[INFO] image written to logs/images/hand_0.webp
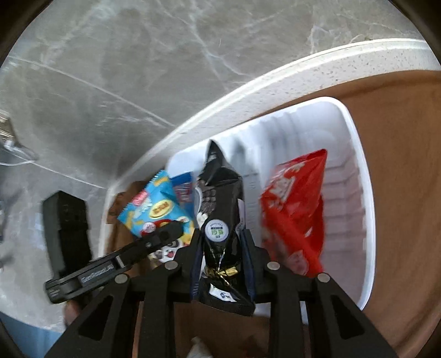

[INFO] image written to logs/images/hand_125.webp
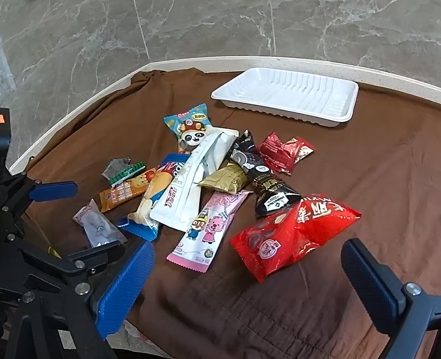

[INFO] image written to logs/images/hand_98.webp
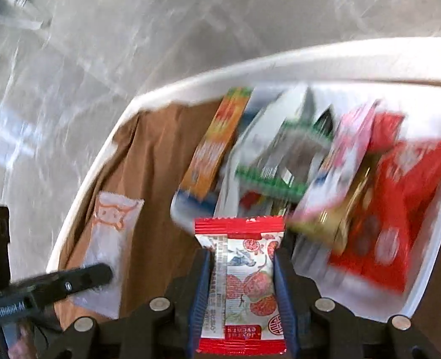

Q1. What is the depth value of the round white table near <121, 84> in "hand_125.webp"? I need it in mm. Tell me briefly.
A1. Approximately 632 mm.

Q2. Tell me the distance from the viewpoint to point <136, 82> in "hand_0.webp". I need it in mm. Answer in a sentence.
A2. That's 149 mm.

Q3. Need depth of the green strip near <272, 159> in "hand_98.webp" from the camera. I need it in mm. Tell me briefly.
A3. 204 mm, roughly.

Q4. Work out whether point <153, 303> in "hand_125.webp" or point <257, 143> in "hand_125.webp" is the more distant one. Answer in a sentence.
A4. Point <257, 143> in "hand_125.webp" sits farther back.

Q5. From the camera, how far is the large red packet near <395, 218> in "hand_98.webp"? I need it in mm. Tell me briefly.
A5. Approximately 129 mm.

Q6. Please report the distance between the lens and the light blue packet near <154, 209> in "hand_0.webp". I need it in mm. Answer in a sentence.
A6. The light blue packet near <154, 209> in "hand_0.webp" sits about 163 mm away.

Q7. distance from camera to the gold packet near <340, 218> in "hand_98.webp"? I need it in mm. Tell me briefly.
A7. Roughly 160 mm.

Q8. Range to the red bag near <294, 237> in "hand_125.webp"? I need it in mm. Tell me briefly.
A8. Close to 188 mm.

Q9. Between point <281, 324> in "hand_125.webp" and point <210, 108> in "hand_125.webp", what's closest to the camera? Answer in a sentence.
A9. Point <281, 324> in "hand_125.webp" is closer to the camera.

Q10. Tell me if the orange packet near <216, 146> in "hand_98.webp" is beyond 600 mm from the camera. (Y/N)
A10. N.

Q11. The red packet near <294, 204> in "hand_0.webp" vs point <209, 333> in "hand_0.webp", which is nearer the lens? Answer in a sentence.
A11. The red packet near <294, 204> in "hand_0.webp" is closer to the camera.

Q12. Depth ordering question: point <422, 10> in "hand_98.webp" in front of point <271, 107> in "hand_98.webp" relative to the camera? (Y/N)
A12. Y.

